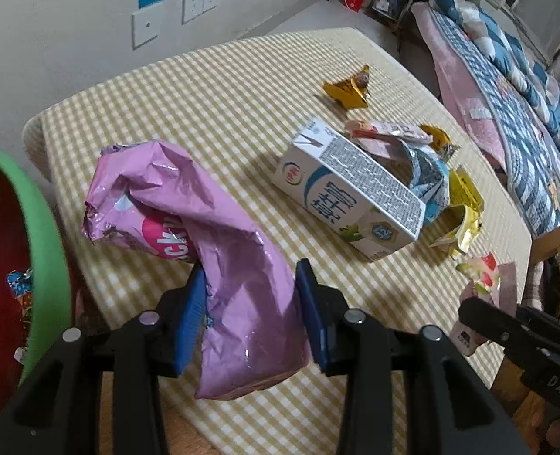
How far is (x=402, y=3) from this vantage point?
4.752 feet

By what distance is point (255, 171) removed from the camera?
0.696ft

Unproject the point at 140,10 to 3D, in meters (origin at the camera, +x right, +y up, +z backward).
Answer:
(-0.276, 0.441, -0.357)

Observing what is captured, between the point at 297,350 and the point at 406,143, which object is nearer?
the point at 297,350

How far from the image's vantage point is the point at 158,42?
0.482 meters

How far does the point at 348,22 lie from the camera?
1470 mm

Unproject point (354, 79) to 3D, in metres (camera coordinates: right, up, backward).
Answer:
(0.084, 0.157, -0.251)

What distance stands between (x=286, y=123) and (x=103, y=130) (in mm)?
170

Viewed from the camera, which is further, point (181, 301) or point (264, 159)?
point (264, 159)

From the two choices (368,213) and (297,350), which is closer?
(297,350)

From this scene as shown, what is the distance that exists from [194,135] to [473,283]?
0.783 ft

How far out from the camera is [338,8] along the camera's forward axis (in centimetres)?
156.1

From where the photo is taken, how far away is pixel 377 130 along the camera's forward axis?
0.756ft

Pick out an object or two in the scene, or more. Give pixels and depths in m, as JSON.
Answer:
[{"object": "crumpled pink bag", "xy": [229, 257], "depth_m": 0.106}, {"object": "checked cloth", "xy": [212, 100], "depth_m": 0.228}]

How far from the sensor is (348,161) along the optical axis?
17.5cm

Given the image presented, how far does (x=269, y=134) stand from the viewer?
231mm

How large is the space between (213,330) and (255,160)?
0.153 m

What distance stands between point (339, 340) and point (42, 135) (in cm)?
30.3
